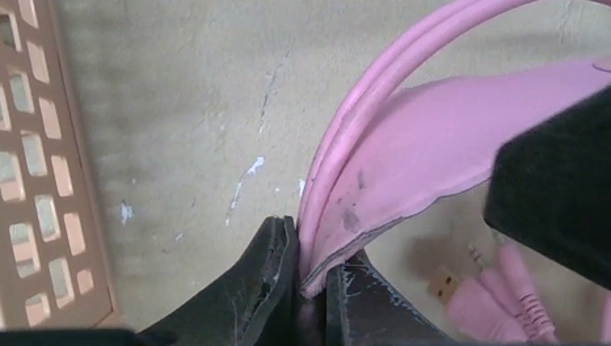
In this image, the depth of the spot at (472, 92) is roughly 13.3 centimetres.
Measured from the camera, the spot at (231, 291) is 9.5 centimetres away.
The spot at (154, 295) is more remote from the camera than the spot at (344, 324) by 15.1 centimetres.
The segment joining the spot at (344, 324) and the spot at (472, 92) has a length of 7.5 centimetres.
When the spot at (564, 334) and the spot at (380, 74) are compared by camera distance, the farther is the spot at (564, 334).
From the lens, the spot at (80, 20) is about 22.9 centimetres away.
